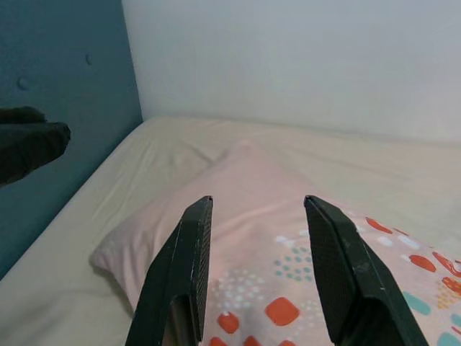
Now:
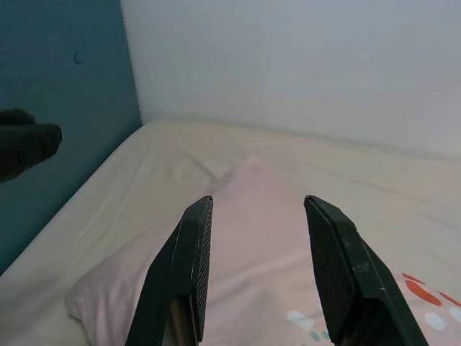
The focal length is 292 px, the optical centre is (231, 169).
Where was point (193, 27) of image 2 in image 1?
[188, 31]
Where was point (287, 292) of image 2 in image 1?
[275, 225]
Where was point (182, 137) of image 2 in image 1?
[181, 130]
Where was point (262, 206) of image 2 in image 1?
[254, 172]
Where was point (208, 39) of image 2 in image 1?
[202, 41]
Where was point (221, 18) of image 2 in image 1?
[213, 23]
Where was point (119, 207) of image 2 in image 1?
[128, 189]
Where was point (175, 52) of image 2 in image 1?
[172, 54]
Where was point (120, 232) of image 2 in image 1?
[131, 208]
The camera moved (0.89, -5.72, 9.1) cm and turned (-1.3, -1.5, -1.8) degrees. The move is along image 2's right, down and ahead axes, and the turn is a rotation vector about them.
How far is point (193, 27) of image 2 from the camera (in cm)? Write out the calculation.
In image 1: (188, 31)
Lens distortion: small
Corrected for the turn = (188, 31) rotated by (1.3, 1.5, 1.8) degrees = (200, 22)
Shift in x = 200 - 193 = 7 px, too small to triangulate
Depth by eye: about 77.7 cm
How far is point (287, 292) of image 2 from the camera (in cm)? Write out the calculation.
In image 1: (275, 225)
Lens distortion: small
Corrected for the turn = (275, 225) rotated by (1.3, 1.5, 1.8) degrees = (281, 220)
Shift in y = 220 - 292 = -72 px
Pixels from centre = 220 - 169 = 51 px
Depth = (focal length * move down - pixels from centre * move ahead) / shift = (292 * (-5.72) - 51 * 9.1) / (-72) = (-1670.24 - 464.1) / (-72) = -2134.34 / (-72) = 29.6 cm
